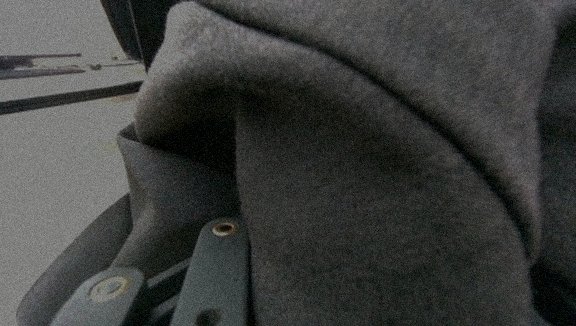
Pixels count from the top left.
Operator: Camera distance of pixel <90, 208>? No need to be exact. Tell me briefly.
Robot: That's 20 inches.
